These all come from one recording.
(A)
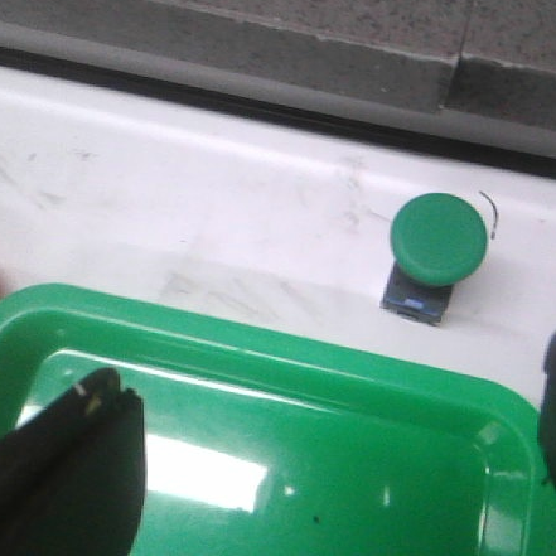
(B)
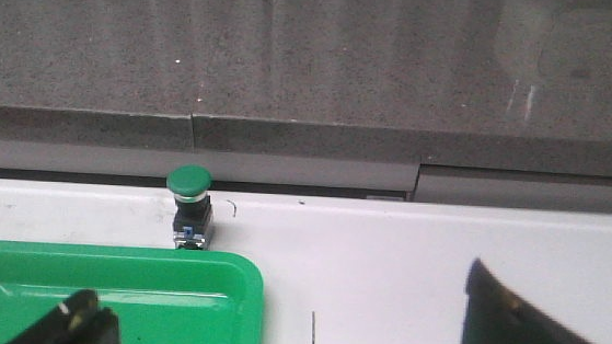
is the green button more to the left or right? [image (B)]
Left.
